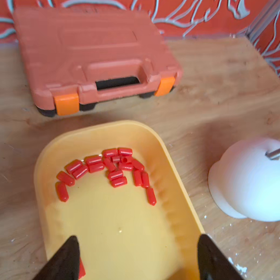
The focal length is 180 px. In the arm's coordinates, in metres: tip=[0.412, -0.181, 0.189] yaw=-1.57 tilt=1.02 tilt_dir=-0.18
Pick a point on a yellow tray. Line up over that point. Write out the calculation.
Yellow tray: pixel (38, 177)
Where the gripper would land: (102, 250)
Error right in the picture: about -0.081 m
Error up in the picture: about 0.063 m
Picture right, in the arm's axes = (cos(yaw), sin(yaw)) = (cos(-1.57), sin(-1.57)) = (0.001, -1.000)
Picture up, in the arm's axes = (-sin(yaw), cos(yaw)) = (1.000, 0.001)
Move = error right * picture right + error up * picture up = -0.081 * (0.001, -1.000) + 0.063 * (1.000, 0.001) = (0.063, 0.081) m
Goal = tip + move = (0.412, -0.181) + (0.063, 0.081) = (0.475, -0.100) m
Length of the move = sqrt(0.063^2 + 0.081^2) = 0.103 m
Lined up to begin with (within 0.02 m)? 0.103 >= 0.02, so no
